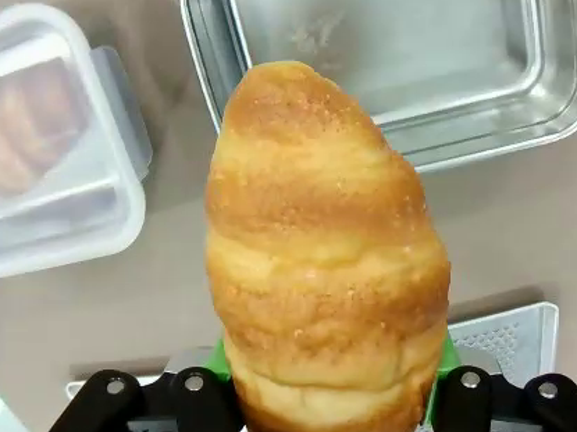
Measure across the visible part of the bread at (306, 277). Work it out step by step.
True size ≈ 5.1 cm
Edge pixels: (209, 277), (449, 277)
Size in the image = 449 - 209 = 240 px
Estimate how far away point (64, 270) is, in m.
0.321
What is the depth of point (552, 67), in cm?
25.4
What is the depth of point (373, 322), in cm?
9.2
